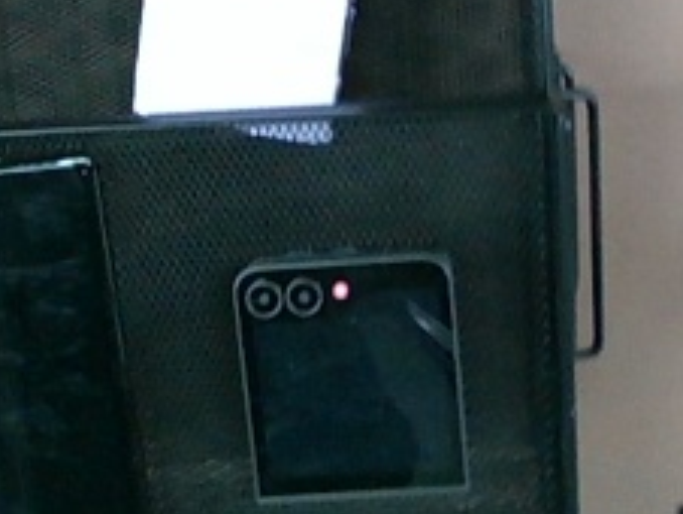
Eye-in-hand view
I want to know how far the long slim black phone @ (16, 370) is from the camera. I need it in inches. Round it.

15in

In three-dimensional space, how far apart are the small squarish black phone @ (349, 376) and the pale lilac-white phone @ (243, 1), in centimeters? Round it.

14cm

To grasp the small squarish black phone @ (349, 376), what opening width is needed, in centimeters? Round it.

7cm

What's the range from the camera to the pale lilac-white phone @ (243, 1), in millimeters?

433mm

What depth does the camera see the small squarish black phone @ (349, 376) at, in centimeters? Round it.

39cm

